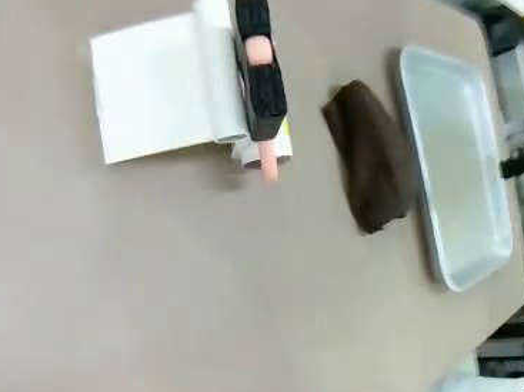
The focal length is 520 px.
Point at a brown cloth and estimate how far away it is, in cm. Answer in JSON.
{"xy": [376, 151], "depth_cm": 57.8}
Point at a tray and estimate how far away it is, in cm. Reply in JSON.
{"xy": [446, 103], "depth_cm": 81.7}
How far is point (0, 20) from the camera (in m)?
0.295
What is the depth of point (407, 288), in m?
0.662
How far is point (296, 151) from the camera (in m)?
0.525
